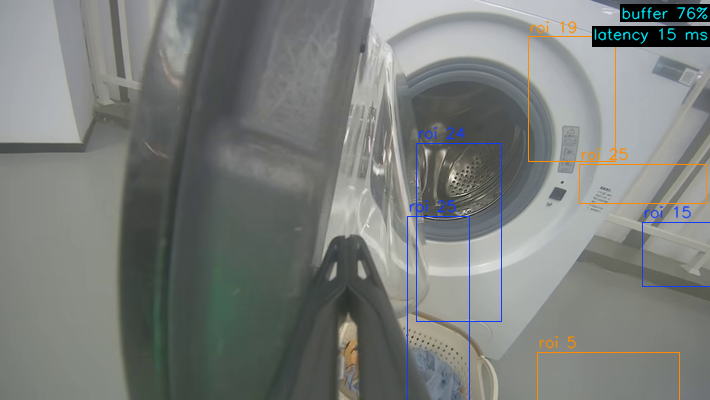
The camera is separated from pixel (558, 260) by 538 mm.
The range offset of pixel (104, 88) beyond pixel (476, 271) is 943 mm.
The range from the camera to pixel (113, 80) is 1504 mm.
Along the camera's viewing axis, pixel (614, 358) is 808 mm out.
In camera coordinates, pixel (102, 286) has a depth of 645 mm.
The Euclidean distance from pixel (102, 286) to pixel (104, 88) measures 1528 mm.
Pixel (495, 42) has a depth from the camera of 420 mm.
